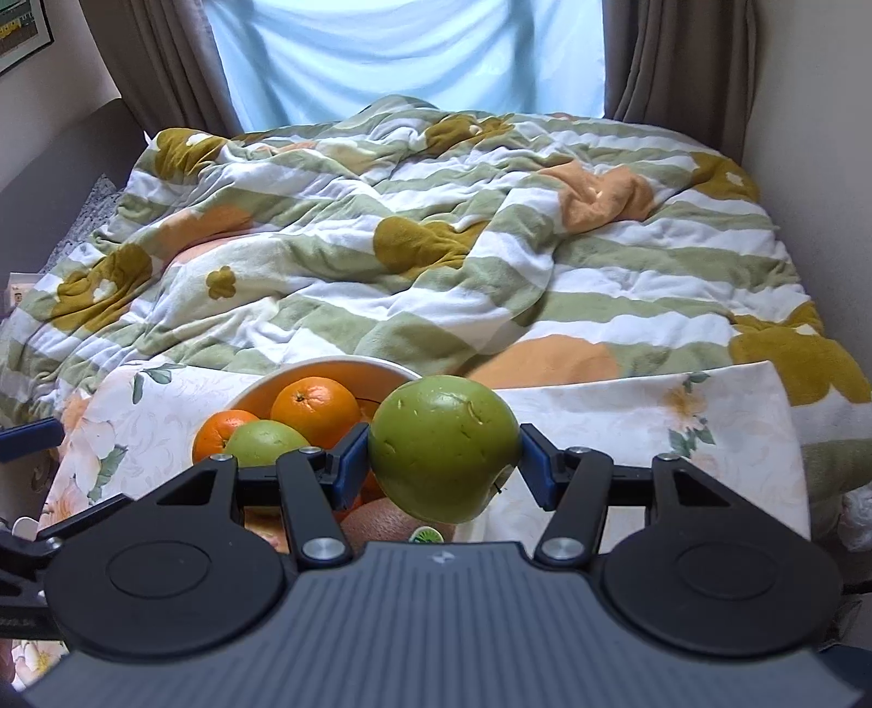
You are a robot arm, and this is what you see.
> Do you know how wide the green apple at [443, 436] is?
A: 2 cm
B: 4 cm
B: 4 cm
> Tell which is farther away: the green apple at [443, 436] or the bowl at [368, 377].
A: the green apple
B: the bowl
B: the bowl
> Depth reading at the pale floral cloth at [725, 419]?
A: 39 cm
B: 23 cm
B: 23 cm
